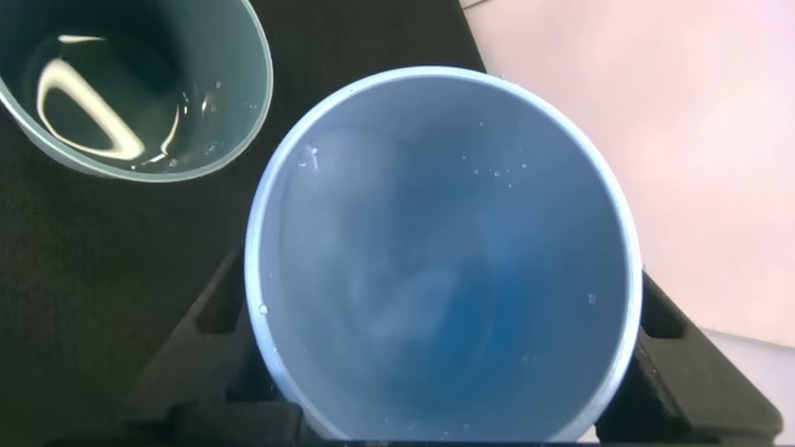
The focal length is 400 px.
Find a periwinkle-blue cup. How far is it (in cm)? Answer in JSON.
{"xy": [442, 253], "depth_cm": 12.4}
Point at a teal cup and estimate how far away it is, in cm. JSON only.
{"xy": [124, 81], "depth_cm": 18.4}
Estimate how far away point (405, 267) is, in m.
0.124
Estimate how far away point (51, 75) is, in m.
0.168
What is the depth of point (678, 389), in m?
0.068
